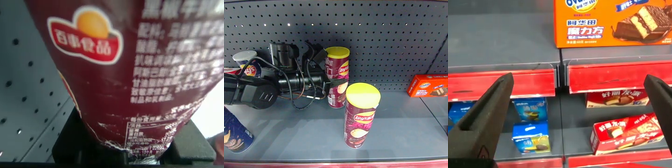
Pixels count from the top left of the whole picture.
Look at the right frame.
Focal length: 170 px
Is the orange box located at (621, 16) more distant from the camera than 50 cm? No
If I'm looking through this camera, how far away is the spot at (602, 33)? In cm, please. Around 22.9 cm
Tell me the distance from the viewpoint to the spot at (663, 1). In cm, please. Around 19.8 cm
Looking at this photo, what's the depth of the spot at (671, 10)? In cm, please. Around 20.6 cm
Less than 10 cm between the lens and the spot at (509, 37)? No
